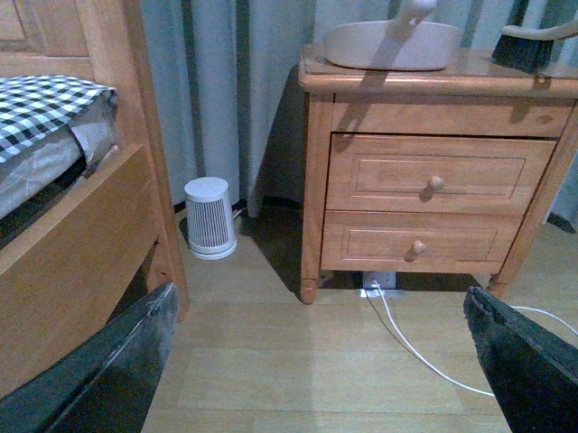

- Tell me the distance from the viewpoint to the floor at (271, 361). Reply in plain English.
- Close to 72 centimetres.
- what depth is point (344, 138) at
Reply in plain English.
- It's roughly 63 centimetres from the lens.
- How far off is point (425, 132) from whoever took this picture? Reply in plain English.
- 61 centimetres.
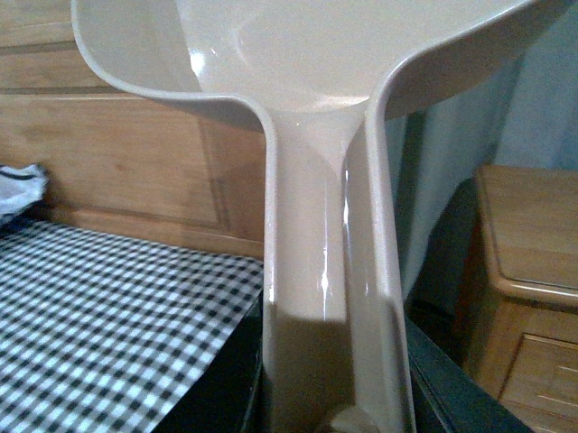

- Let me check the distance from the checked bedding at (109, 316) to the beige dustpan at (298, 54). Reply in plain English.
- About 44 centimetres apart.
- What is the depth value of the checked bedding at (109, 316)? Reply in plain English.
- Estimated at 48 centimetres.
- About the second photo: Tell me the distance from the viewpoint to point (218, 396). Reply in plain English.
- Point (218, 396) sits about 6 centimetres away.
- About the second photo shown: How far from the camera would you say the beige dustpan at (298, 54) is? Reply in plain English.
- It's 18 centimetres away.
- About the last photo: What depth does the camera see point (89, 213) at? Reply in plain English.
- It's about 71 centimetres away.
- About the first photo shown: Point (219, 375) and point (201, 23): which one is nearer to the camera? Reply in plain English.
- Closer: point (219, 375)
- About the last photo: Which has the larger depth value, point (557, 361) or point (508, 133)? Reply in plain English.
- point (508, 133)
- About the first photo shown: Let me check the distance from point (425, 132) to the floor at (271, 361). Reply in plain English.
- approx 52 centimetres
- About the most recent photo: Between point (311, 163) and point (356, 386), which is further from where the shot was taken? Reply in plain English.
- Point (311, 163) is more distant.
